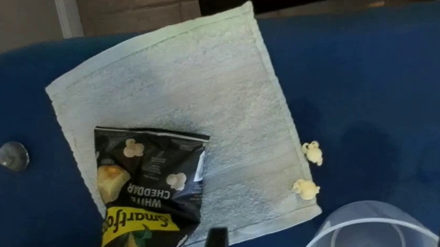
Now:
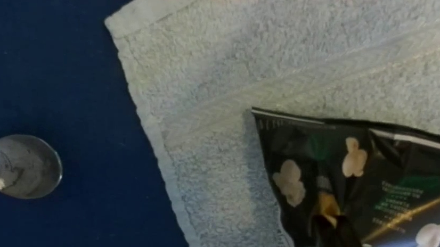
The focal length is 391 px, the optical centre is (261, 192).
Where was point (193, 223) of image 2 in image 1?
[89, 181]
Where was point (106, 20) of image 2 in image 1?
[45, 89]
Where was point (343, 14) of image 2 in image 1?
[147, 82]
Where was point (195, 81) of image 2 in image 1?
[85, 115]
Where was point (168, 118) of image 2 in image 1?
[75, 132]
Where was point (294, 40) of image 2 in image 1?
[126, 95]
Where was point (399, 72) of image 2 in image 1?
[176, 108]
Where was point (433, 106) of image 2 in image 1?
[195, 124]
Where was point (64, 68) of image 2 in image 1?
[29, 110]
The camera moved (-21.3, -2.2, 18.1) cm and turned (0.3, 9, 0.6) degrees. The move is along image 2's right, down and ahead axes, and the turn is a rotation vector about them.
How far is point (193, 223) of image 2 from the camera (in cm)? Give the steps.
In image 1: (89, 181)
Lens distortion: small
Corrected for the turn = (89, 181) rotated by (-0.3, -9, -0.6) degrees = (9, 184)
Disparity in x = 9 - 193 = -184 px
Pixels from centre = 9 - 261 = -252 px
Depth = (focal length · move right - pixels from centre · move ahead) / disparity = (391 · (-21.3) - (-252) · 18.1) / (-184) = (-8328.3 - (-4561.2)) / (-184) = -3767.1 / (-184) = 20.5 cm
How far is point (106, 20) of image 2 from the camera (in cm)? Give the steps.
In image 1: (45, 89)
Lens distortion: small
Corrected for the turn = (45, 89) rotated by (-0.3, -9, -0.6) degrees = (-44, 83)
Disparity in x = -44 - 106 = -150 px
Pixels from centre = -44 - 261 = -305 px
Depth = (focal length · move right - pixels from centre · move ahead) / disparity = (391 · (-21.3) - (-305) · 18.1) / (-150) = (-8328.3 - (-5520.5)) / (-150) = -2807.8 / (-150) = 18.7 cm
